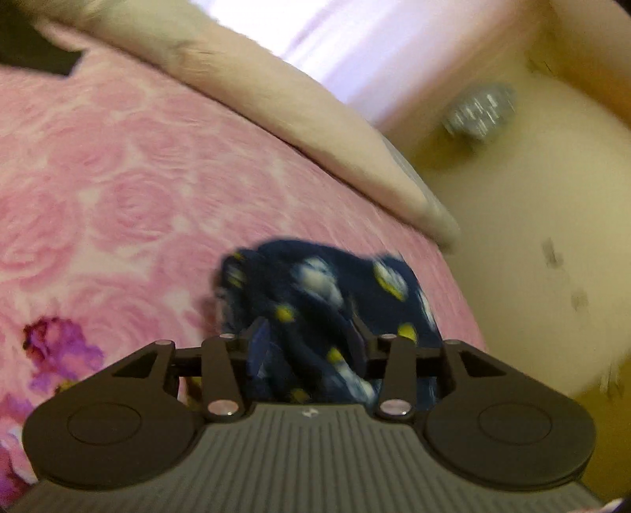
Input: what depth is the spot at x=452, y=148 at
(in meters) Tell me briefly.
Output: In this image, the depth of the spot at x=452, y=148 is roughly 2.059 meters.
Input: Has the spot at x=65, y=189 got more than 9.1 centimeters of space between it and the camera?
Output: Yes.
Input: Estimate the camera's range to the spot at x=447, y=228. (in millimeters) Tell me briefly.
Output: In this image, the depth of the spot at x=447, y=228 is roughly 1078 millimeters.
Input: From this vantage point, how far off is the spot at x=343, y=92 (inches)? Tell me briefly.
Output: From the lens, the spot at x=343, y=92 is about 67.4 inches away.
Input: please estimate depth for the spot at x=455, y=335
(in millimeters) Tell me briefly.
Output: In camera coordinates, the spot at x=455, y=335 has a depth of 666 millimeters.
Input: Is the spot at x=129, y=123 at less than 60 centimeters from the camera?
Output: Yes.
